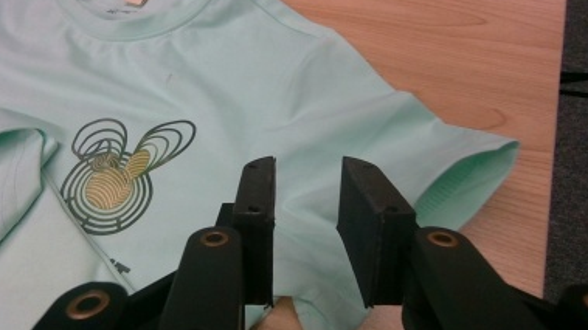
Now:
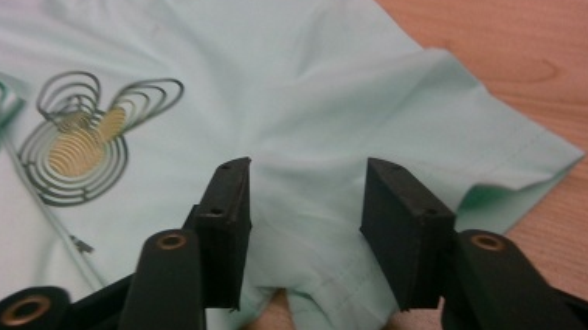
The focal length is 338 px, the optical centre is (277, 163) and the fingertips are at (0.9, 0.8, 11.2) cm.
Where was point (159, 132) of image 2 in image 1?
[178, 170]
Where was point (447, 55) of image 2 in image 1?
[412, 96]
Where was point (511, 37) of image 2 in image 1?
[468, 88]
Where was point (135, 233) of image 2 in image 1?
[163, 255]
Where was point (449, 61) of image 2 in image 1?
[413, 101]
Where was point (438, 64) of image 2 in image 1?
[404, 104]
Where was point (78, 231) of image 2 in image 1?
[116, 255]
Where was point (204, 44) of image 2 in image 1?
[211, 88]
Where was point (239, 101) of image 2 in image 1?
[243, 141]
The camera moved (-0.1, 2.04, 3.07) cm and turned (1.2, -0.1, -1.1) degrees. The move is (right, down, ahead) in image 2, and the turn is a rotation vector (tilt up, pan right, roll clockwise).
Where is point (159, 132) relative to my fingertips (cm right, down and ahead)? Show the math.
Match in image 1: (178, 170)
Lens distortion: small
Without the rotation = (178, 170) rotated by (-1.2, 0.1, 1.1) degrees = (178, 175)
Disparity in y = 175 - 132 = 43 px
Pixels from centre = 175 - 163 = 12 px
Depth = (focal length * move down - pixels from centre * move ahead) / disparity = (338 * 2.04 - 12 * 3.07) / 43 = (689.52 - 36.84) / 43 = 652.68 / 43 = 15.2 cm
Right of the camera = (x - centre x) * depth / focal length = (159 - 277) * 15.2 / 338 = -5.3 cm
Down from the camera = (y - centre y) * depth / focal length = (132 - 163) * 15.2 / 338 = -1.4 cm
From the fingertips = (right, down, depth) - fingertips = (-5.3, -1.4, 15.2) - (0.9, 0.8, 11.2) = (-6.2, -2.2, 4.0) cm
Between the fingers? no
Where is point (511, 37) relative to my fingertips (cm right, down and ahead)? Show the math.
Match in image 1: (468, 88)
Lens distortion: small
Without the rotation = (468, 88) rotated by (-1.2, 0.1, 1.1) degrees = (469, 99)
Disparity in y = 99 - 37 = 62 px
Pixels from centre = 99 - 163 = -64 px
Depth = (focal length * move down - pixels from centre * move ahead) / disparity = (338 * 2.04 - (-64) * 3.07) / 62 = (689.52 - (-196.48)) / 62 = 886 / 62 = 14.3 cm
Right of the camera = (x - centre x) * depth / focal length = (511 - 277) * 14.3 / 338 = 9.9 cm
Down from the camera = (y - centre y) * depth / focal length = (37 - 163) * 14.3 / 338 = -5.3 cm
From the fingertips = (right, down, depth) - fingertips = (9.9, -5.3, 14.3) - (0.9, 0.8, 11.2) = (9.0, -6.1, 3.1) cm
Between the fingers? no
